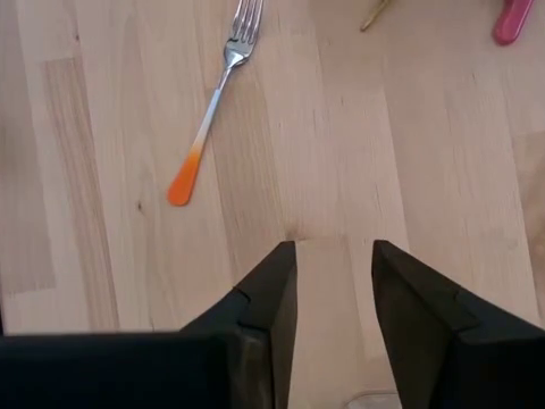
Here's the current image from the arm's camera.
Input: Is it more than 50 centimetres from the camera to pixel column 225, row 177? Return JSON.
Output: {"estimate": false}
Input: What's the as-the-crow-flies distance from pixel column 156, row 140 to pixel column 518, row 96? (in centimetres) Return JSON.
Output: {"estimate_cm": 28.9}
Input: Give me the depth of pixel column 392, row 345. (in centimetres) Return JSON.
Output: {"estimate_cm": 8.6}
